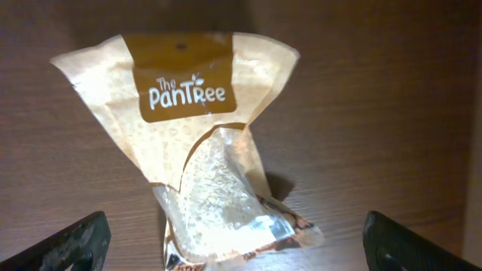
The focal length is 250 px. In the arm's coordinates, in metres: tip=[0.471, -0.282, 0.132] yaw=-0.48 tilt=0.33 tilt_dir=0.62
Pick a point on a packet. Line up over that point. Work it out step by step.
Packet: at (176, 89)
Where the gripper would land: (218, 159)
Error right in the picture ≈ -0.030 m
Error up in the picture ≈ 0.055 m
Picture right, in the arm's axes = (cos(yaw), sin(yaw)) = (cos(-0.48), sin(-0.48)) = (0.887, -0.462)
Picture up, in the arm's axes = (-sin(yaw), cos(yaw)) = (0.462, 0.887)
Move = error right × picture right + error up × picture up = -0.030 × (0.887, -0.462) + 0.055 × (0.462, 0.887) = (-0.001, 0.063) m
Target = tip + move = (0.471, -0.282) + (-0.001, 0.063) = (0.470, -0.219) m
Length of the move = √((-0.001)² + 0.063²) = 0.063 m
Already lined up (within 0.02 m)? 0.063 ≥ 0.02, so no
